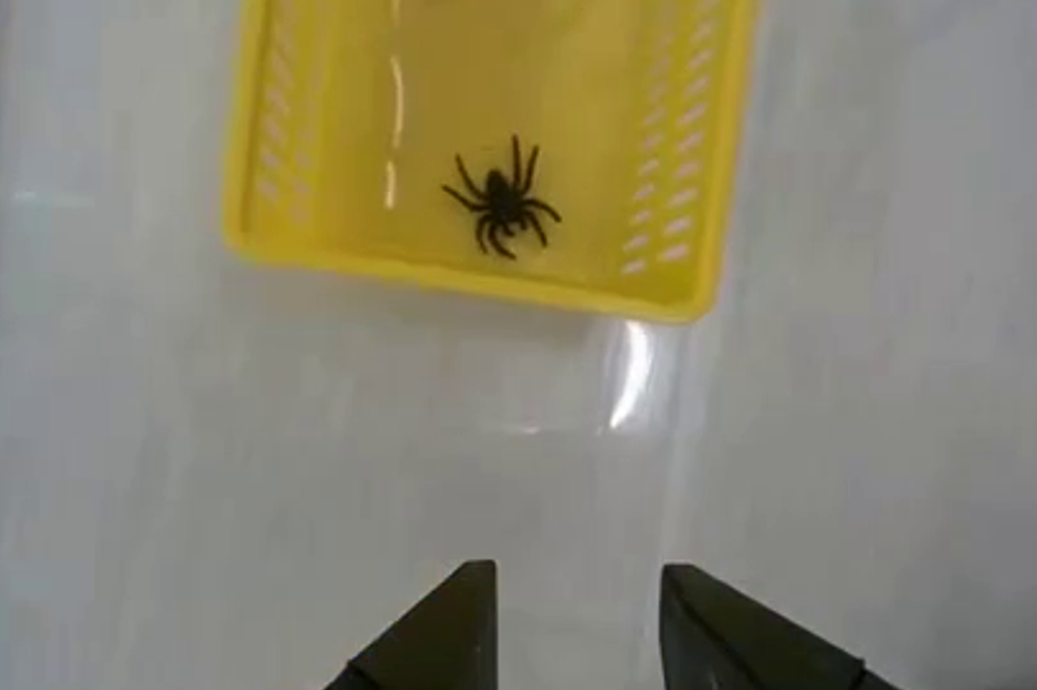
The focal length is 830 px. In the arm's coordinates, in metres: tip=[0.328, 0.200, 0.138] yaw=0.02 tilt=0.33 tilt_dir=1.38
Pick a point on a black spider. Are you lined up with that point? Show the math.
Black spider: pixel (501, 198)
Going straight down, the gripper lands at: (511, 509)
Error right in the picture ≈ -0.002 m
Error up in the picture ≈ 0.090 m
Picture right, in the arm's axes = (cos(yaw), sin(yaw)) = (cos(0.02), sin(0.02)) = (1.000, 0.020)
Picture up, in the arm's axes = (-sin(yaw), cos(yaw)) = (-0.020, 1.000)
Move = error right × picture right + error up × picture up = -0.002 × (1.000, 0.020) + 0.090 × (-0.020, 1.000) = (-0.004, 0.090) m
New position = tip + move = (0.328, 0.200) + (-0.004, 0.090) = (0.324, 0.290) m
Length of the move = √((-0.004)² + 0.090²) = 0.090 m
Lined up (within 0.02 m)? 0.090 ≥ 0.02, so no
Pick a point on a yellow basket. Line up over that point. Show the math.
Yellow basket: pixel (297, 141)
Going straight down, the gripper lands at: (511, 509)
Error right in the picture ≈ -0.056 m
Error up in the picture ≈ 0.098 m
Picture right, in the arm's axes = (cos(yaw), sin(yaw)) = (cos(0.02), sin(0.02)) = (1.000, 0.020)
Picture up, in the arm's axes = (-sin(yaw), cos(yaw)) = (-0.020, 1.000)
Move = error right × picture right + error up × picture up = -0.056 × (1.000, 0.020) + 0.098 × (-0.020, 1.000) = (-0.058, 0.097) m
New position = tip + move = (0.328, 0.200) + (-0.058, 0.097) = (0.270, 0.297) m
Length of the move = √((-0.058)² + 0.097²) = 0.113 m
Lined up to begin with (within 0.02 m)? 0.113 ≥ 0.02, so no
